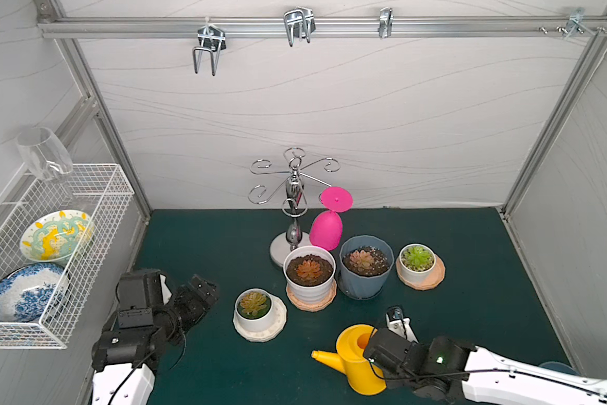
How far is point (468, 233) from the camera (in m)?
1.184
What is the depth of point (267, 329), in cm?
96.2
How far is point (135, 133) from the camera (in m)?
1.051
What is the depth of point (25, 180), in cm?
73.6
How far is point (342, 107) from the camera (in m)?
1.015
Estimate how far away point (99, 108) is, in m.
0.960
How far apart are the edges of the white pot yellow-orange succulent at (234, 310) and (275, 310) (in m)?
0.098
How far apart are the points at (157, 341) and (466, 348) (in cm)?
44.4
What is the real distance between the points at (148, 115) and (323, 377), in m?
0.803
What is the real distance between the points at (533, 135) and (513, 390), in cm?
84.3
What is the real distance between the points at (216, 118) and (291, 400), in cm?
74.2
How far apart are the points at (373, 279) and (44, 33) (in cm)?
90.1
